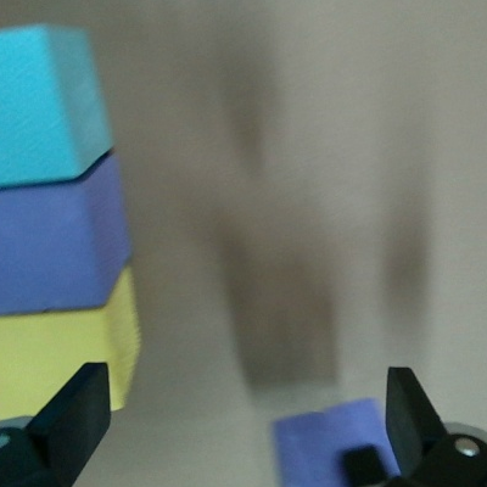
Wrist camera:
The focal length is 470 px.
Would a line sliding down from the top of the photo reach the purple block at (x=312, y=477) before the yellow block at (x=29, y=353)? Return JSON.
Answer:
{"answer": "no"}
If a waterline drawn on the image rose steadily from its bottom edge, which of the cyan block at (x=3, y=106) or the yellow block at (x=29, y=353) would it reach first? Return JSON.
Answer:
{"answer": "the yellow block"}
Knock the purple block at (x=312, y=477) into the cyan block at (x=3, y=106): which way does the cyan block at (x=3, y=106) go on camera, left or right? Return JSON.
Answer:
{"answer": "left"}
The arm must reach the cyan block at (x=3, y=106), starting from the purple block at (x=312, y=477); which direction across the image is that, left or right? Return JSON.
Answer:
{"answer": "left"}
Would a person facing the camera need to reach to their right to get the yellow block at (x=29, y=353)? Return JSON.
Answer:
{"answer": "yes"}
If the gripper pushed the yellow block at (x=29, y=353) sideways away from itself, which way would the yellow block at (x=29, y=353) slide, right or left, from the camera's view? Return JSON.
Answer:
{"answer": "left"}
